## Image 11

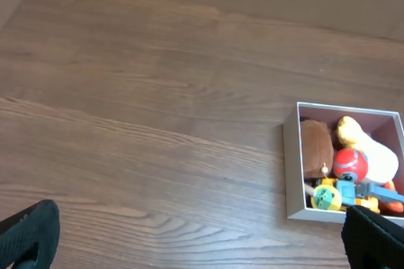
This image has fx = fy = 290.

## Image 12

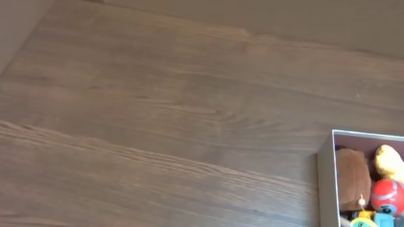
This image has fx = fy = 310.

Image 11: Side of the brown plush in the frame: right.
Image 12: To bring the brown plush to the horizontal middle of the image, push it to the left.
